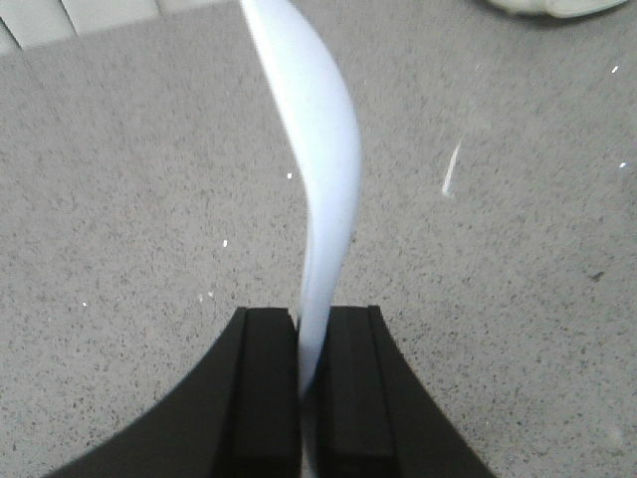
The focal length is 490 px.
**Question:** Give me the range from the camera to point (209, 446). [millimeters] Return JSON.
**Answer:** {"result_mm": 65}

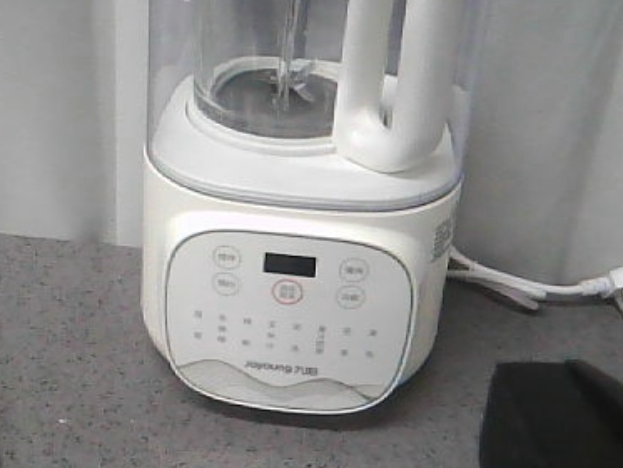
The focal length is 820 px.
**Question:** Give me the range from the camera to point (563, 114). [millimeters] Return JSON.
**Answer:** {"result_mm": 627}

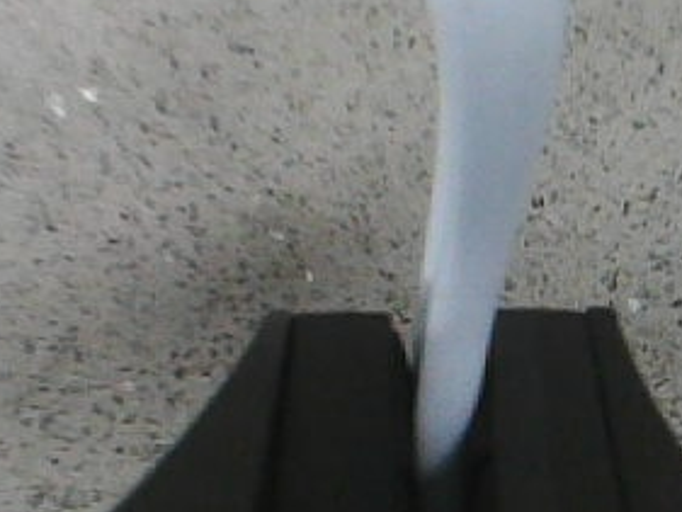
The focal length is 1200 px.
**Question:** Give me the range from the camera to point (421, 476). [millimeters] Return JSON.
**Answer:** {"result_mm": 97}

